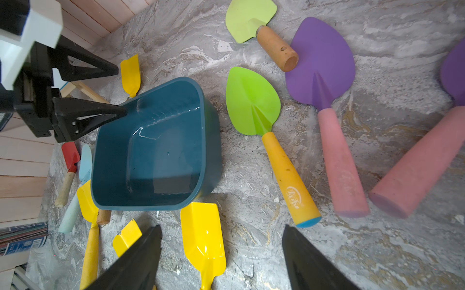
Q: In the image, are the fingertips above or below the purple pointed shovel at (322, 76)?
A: below
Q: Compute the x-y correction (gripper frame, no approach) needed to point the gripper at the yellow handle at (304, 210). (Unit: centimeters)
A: 7.7 to the right, 3.6 down
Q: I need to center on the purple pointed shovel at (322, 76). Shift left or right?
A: right
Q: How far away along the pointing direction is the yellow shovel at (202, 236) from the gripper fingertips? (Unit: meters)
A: 0.090
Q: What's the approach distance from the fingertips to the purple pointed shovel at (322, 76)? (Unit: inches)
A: 5.8
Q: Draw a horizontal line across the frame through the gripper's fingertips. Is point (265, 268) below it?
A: yes
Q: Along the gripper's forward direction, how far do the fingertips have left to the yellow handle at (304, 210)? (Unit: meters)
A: 0.050
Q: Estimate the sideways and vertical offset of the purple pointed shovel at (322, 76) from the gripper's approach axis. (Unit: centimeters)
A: 11.8 to the right, 6.7 up
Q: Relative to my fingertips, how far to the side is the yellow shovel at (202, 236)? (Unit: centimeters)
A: 3.1 to the left
